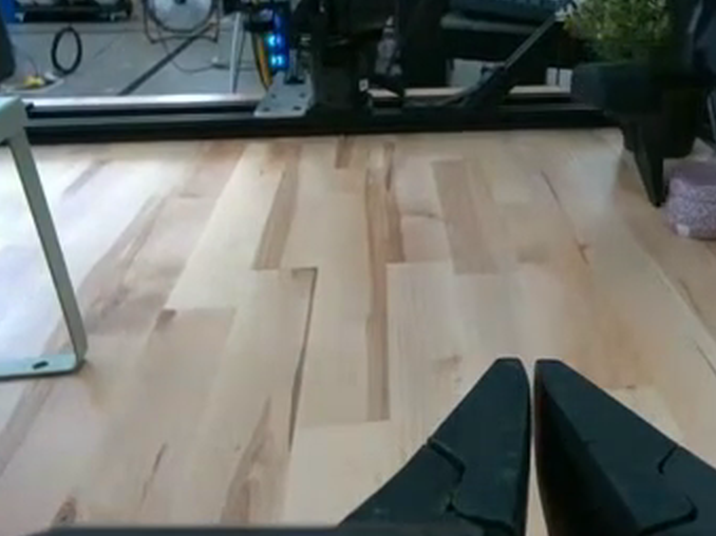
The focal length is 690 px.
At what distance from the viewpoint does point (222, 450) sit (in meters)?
0.312

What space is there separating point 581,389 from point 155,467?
10.11 inches

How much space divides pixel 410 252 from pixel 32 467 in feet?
0.820

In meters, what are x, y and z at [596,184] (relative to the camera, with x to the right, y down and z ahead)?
(0.202, -0.071, 0.555)

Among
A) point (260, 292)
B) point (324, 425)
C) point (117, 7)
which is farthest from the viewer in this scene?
point (117, 7)

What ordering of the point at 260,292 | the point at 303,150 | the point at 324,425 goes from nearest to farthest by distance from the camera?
the point at 324,425 → the point at 260,292 → the point at 303,150

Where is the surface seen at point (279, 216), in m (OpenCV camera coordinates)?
(-0.056, -0.039, 0.533)

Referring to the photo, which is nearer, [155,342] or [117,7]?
[155,342]

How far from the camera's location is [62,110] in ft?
2.456

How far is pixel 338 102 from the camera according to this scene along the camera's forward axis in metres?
0.686

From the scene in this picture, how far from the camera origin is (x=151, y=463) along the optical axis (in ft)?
1.017

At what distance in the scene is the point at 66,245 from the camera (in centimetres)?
50.9

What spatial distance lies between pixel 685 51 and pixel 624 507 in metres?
0.443

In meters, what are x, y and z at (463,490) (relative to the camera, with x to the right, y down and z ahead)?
(0.010, 0.021, 0.063)

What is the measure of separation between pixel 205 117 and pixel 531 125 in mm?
329

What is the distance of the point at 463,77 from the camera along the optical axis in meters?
0.902

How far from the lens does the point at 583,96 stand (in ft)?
1.436

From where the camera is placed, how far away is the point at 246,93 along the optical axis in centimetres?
75.3

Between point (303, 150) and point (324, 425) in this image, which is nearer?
point (324, 425)

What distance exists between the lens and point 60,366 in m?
0.376

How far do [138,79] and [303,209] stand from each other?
10.553 ft

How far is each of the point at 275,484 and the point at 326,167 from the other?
37.6 cm

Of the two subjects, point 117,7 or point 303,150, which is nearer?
point 303,150
